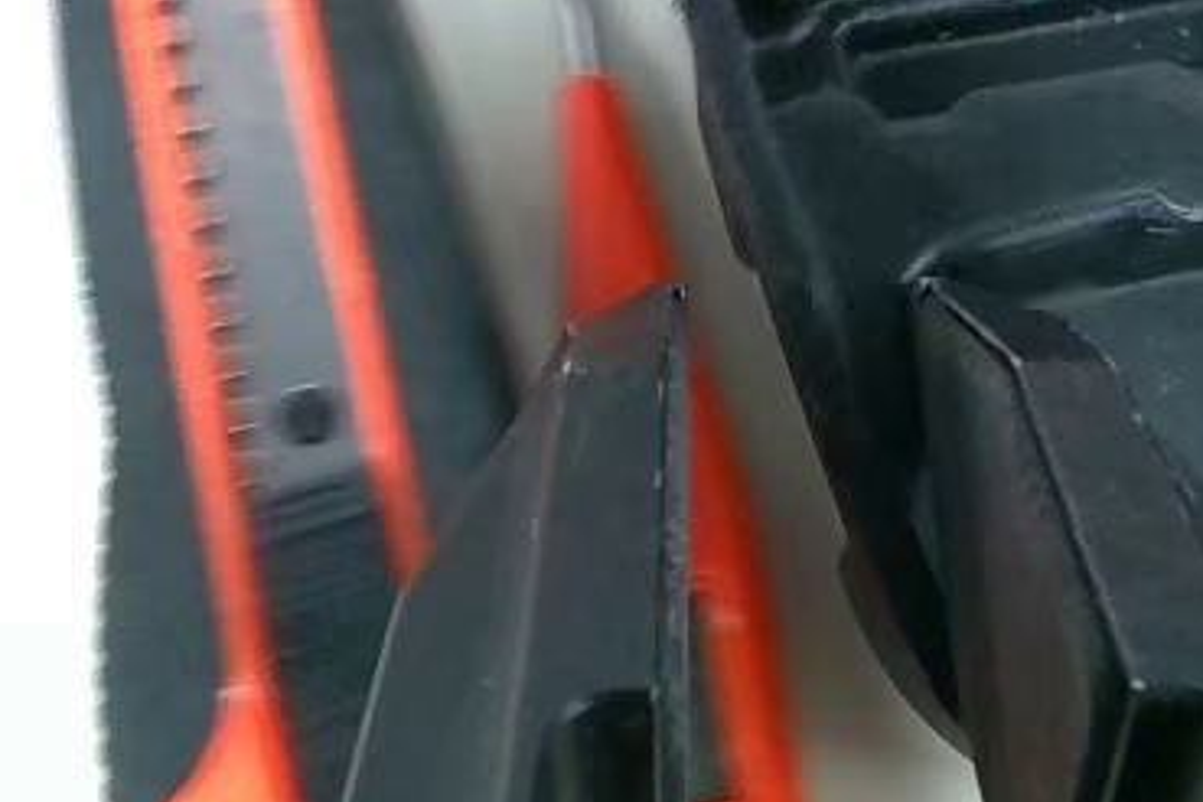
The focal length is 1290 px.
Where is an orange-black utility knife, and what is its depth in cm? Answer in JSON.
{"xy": [301, 356], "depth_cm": 10.7}
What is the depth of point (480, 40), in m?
0.133
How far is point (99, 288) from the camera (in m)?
0.109
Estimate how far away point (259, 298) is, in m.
0.108
